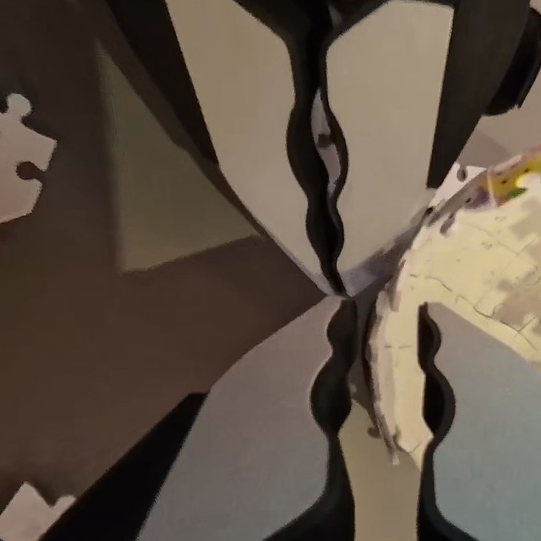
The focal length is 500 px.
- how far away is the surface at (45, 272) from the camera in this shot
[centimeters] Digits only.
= 17.4
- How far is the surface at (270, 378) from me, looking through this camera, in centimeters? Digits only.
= 9.7
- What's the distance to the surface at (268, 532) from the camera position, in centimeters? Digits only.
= 6.5
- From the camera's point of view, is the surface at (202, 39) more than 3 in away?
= yes
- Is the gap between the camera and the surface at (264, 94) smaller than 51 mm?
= no
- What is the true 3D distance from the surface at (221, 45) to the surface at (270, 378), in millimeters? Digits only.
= 76
